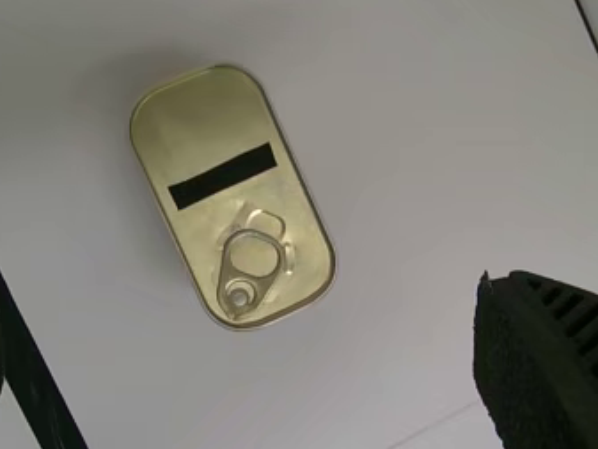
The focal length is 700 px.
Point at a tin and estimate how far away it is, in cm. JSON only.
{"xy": [229, 197], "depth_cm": 27.2}
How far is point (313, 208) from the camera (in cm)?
27.7
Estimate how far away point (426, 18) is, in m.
0.332
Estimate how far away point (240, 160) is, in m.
0.272
